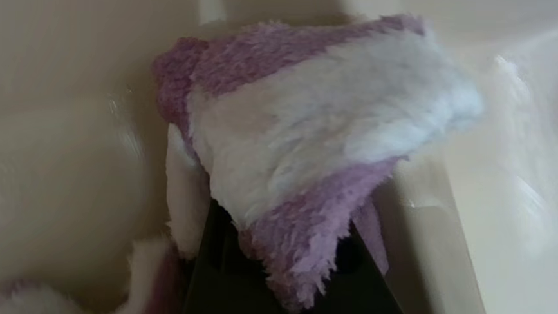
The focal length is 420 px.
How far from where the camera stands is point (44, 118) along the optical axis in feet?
0.444

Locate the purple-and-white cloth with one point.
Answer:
[306, 142]

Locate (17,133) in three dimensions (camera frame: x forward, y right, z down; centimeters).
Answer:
(13.1, -8.8, -0.8)

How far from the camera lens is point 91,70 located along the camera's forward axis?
0.142 m

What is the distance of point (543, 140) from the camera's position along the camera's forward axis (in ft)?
0.995

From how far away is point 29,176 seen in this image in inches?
5.20

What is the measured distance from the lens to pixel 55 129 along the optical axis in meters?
0.137

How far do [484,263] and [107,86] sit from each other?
24.1 centimetres

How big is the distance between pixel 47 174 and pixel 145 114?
1.59 inches

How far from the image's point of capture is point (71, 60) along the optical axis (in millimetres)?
139

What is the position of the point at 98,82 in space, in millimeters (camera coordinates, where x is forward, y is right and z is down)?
(143, -65, -27)

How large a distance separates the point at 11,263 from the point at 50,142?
0.042 meters

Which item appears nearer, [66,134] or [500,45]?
[66,134]

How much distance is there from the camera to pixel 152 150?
0.152 m

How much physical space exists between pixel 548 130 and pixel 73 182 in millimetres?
305

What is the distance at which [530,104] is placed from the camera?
0.984ft
